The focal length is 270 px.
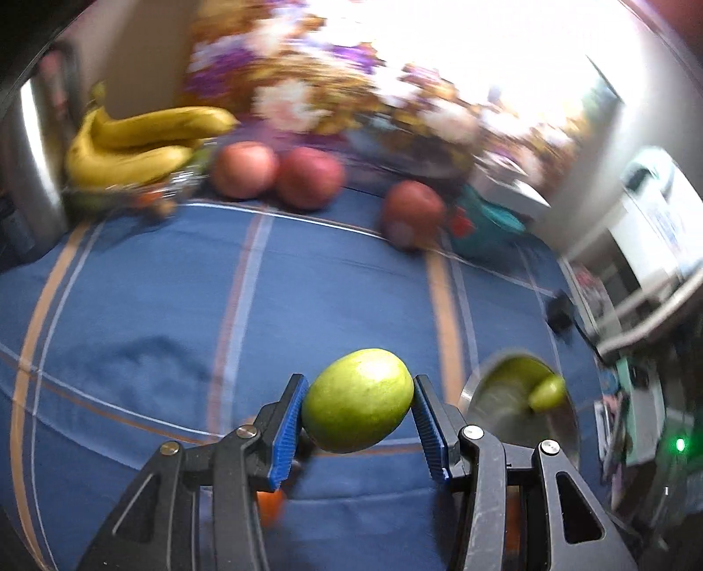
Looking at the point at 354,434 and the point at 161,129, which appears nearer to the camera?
the point at 354,434

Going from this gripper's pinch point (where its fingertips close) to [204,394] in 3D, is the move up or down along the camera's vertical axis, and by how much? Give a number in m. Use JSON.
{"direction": "down", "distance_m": 0.029}

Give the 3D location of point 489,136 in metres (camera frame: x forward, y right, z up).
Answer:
(0.286, 0.187, 0.242)

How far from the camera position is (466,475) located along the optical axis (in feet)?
0.205

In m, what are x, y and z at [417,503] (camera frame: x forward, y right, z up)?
(0.179, 0.052, -0.162)

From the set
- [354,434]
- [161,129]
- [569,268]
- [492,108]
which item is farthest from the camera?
[569,268]

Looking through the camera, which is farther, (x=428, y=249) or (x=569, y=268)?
(x=569, y=268)

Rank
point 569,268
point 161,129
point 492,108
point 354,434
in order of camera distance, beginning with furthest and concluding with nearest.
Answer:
point 569,268, point 492,108, point 161,129, point 354,434

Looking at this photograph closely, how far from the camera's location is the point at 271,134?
10.85 inches

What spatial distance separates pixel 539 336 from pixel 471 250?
0.561ft

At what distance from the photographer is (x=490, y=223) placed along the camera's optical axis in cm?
30.6

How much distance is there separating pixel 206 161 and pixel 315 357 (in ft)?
0.775

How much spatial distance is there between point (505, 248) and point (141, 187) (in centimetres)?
53.2

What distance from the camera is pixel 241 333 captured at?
0.672 feet

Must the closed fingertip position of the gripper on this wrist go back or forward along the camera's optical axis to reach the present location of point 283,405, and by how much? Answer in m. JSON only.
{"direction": "back", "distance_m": 0.038}

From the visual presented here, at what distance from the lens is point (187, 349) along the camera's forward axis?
0.596 ft

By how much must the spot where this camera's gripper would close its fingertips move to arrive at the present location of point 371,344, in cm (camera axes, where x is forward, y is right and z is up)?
(10.9, 1.5, 0.4)

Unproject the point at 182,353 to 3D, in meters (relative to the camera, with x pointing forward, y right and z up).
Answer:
(0.178, -0.136, -0.035)

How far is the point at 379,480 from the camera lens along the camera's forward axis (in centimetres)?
18.2

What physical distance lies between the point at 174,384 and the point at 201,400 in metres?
0.026

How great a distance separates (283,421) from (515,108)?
43.7 cm

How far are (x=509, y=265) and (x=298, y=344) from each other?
0.369 m

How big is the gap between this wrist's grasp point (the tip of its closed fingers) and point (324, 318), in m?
0.113

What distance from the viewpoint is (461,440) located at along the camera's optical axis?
7.4 centimetres

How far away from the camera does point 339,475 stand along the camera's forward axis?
17.6cm

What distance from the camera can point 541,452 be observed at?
0.199 feet

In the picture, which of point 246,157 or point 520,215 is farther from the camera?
point 520,215
